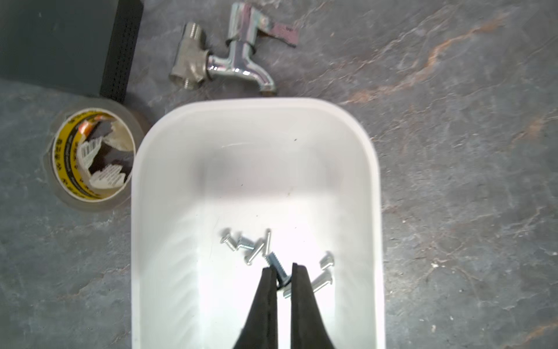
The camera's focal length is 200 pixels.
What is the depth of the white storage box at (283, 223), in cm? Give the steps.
Physical size ≈ 16.2 cm
Endpoints: (131, 223), (381, 223)
Size in the image = 381 - 131 = 250 px
Distance from the camera = focal length · physical size / size in the image = 200 · 16.2 / 250 = 13.0 cm
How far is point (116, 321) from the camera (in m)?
0.20
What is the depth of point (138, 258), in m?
0.13
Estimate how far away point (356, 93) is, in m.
0.19
